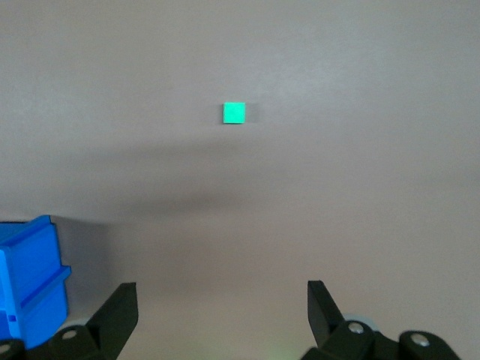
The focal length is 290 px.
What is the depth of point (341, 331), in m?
0.103
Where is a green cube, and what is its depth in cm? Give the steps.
Pixel: (234, 110)
Opposite edges: (223, 113), (244, 113)
Size in the image = 244 - 223 = 21 px
Real size ≈ 3.7 cm
Distance from the camera = focal length · real size / size in the image = 290 · 3.7 / 21 = 51.1 cm
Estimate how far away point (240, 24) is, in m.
0.494
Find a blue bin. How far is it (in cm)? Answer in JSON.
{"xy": [34, 307], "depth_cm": 52.3}
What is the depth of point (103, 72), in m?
0.519
